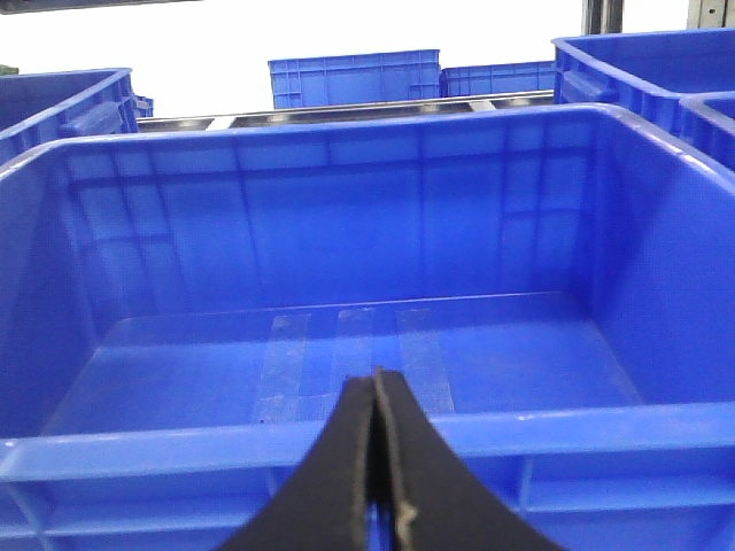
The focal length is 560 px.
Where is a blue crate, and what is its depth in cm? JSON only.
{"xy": [396, 75], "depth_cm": 145.3}
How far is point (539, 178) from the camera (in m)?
0.440
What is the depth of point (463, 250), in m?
0.469
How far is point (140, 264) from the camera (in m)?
0.471
